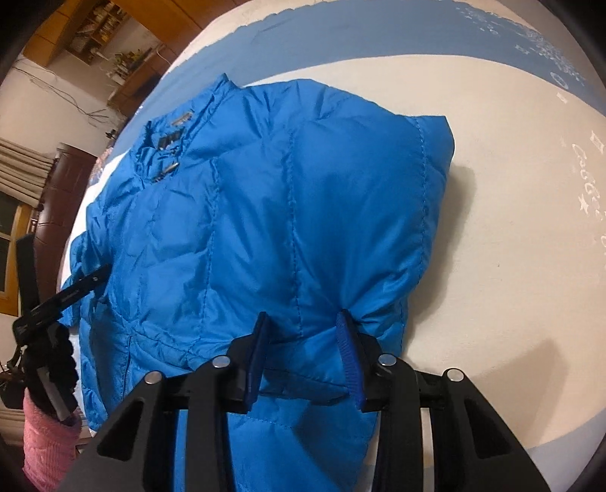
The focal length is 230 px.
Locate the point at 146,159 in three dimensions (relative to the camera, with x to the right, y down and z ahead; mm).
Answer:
(-205, -127, 233)

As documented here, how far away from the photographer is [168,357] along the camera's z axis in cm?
13.9

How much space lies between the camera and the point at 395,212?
0.094m

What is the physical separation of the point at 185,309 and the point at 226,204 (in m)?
0.075

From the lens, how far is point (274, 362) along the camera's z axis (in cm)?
12.0

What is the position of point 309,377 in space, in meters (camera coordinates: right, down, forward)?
(0.003, 0.065, 0.114)

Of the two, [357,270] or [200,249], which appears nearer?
[357,270]

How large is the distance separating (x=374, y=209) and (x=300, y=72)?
202 millimetres

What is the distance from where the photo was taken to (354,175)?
0.099 m

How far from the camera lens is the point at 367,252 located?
10.0 centimetres

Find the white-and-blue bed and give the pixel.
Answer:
(530, 227)

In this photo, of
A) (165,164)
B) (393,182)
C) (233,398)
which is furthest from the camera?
(165,164)

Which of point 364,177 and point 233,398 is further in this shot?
point 364,177

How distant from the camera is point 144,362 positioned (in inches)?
5.95

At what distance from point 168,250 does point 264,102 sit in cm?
14.5

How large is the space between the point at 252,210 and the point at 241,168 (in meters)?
0.033

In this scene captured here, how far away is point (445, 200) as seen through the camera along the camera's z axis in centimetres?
12.1

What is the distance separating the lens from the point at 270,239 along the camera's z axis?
0.119m
